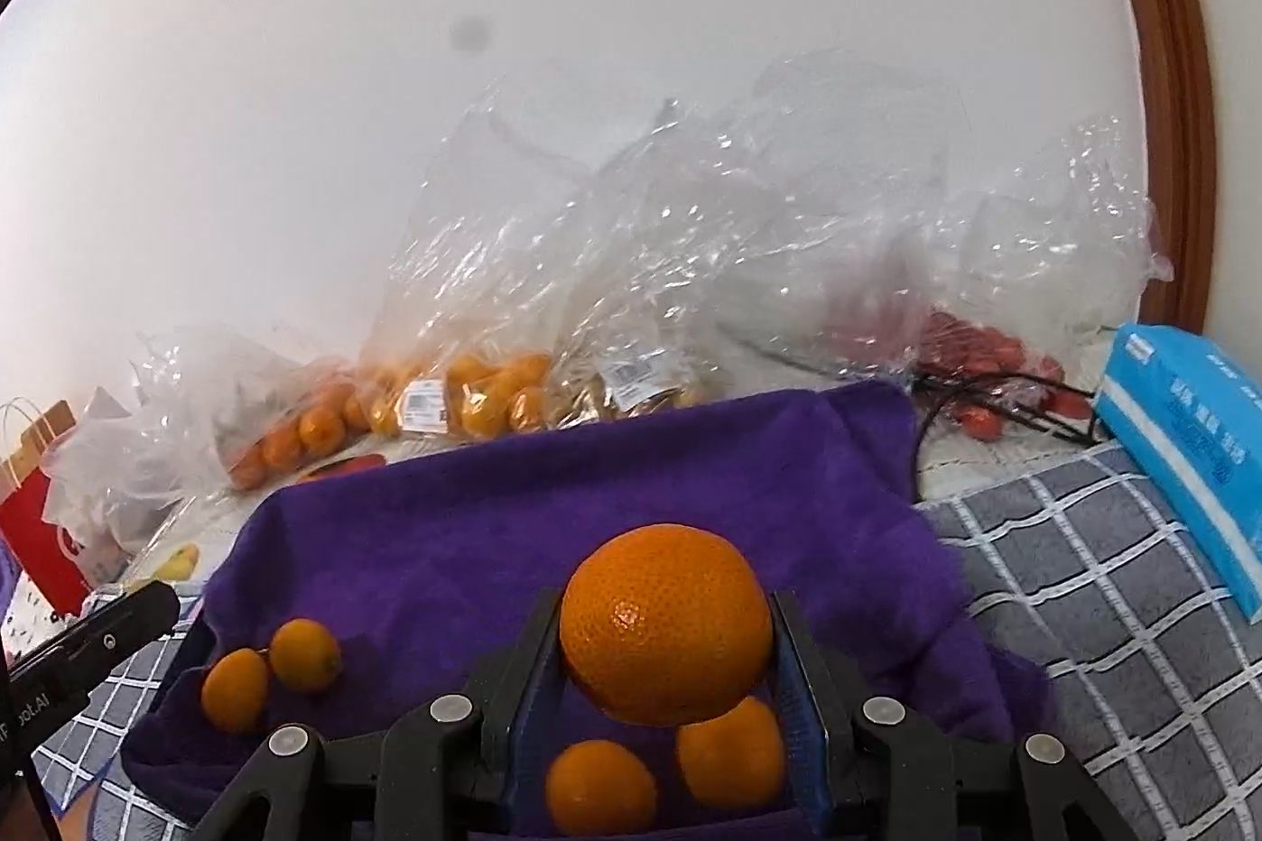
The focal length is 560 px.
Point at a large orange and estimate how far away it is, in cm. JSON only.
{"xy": [664, 632], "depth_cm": 9.4}
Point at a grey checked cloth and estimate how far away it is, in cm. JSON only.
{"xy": [1116, 596], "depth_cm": 16.5}
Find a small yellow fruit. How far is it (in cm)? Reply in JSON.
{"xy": [303, 652], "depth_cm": 18.5}
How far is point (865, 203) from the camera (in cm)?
22.2
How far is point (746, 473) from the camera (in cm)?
26.8
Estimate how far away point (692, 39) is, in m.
0.313
